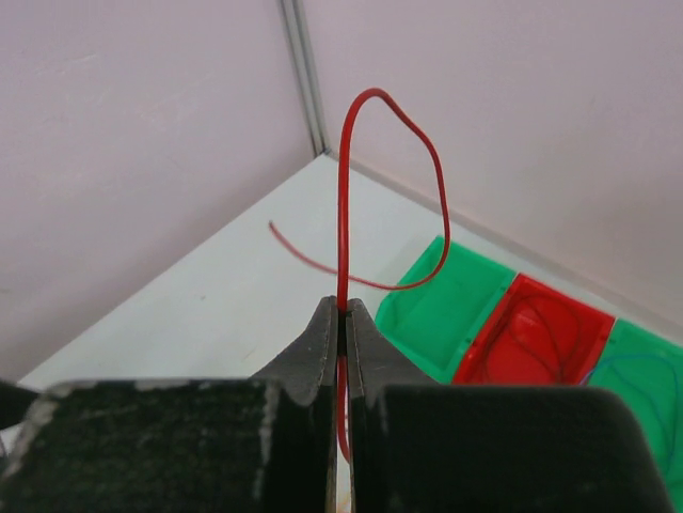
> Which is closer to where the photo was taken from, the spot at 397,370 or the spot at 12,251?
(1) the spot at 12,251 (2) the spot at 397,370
(2) the spot at 397,370
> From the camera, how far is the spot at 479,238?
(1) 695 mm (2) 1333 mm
(1) 695 mm
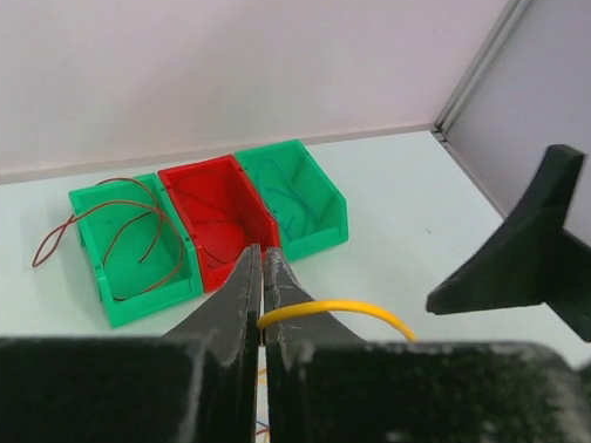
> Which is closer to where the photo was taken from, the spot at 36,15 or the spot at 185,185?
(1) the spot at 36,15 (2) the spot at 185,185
(1) the spot at 36,15
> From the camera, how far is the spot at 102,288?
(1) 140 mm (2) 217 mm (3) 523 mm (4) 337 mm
(3) 523 mm
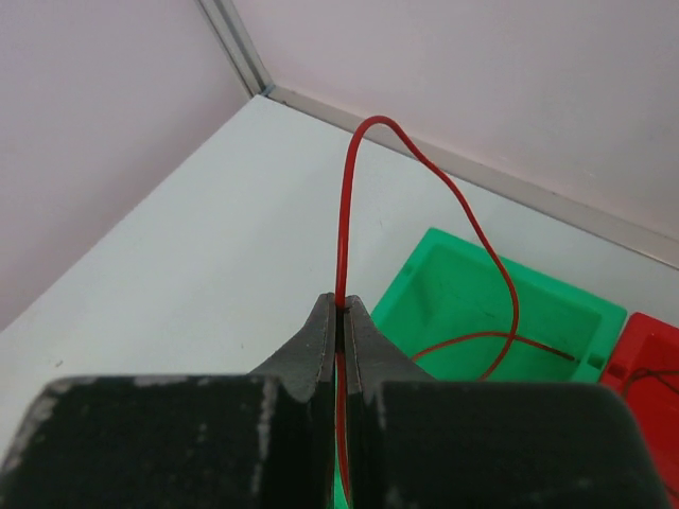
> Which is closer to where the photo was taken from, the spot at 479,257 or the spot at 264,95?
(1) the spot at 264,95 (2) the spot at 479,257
(2) the spot at 479,257
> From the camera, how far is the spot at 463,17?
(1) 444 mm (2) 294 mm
(2) 294 mm
